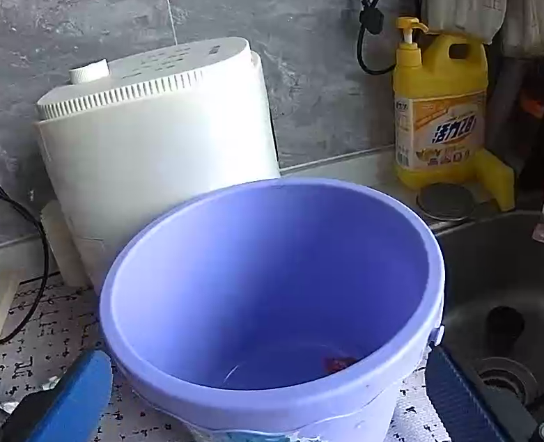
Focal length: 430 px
[INFO] the point at [131, 46] distance from viewpoint: 46.9 cm
[INFO] depth reading for the point at [467, 191]: 55.6 cm
[INFO] camera proximity the point at [127, 79] vs the point at [18, 53]: the point at [127, 79]
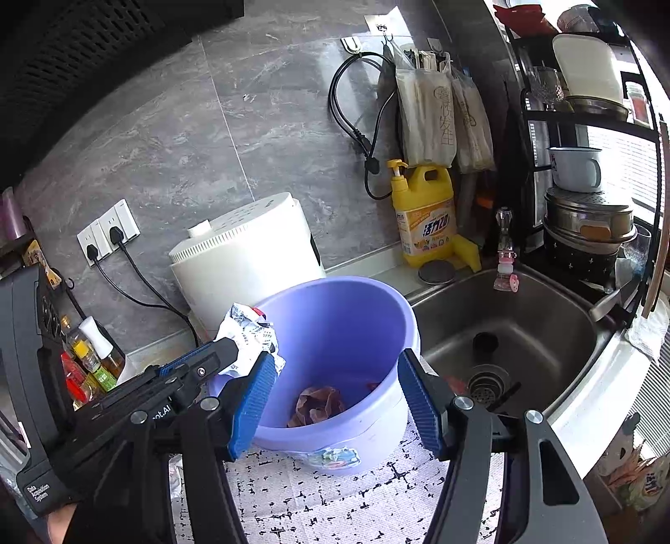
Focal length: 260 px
[INFO] the point at [356, 426] distance from viewpoint: 14.4 cm
[INFO] depth reading for the point at [135, 171]: 36.8 cm
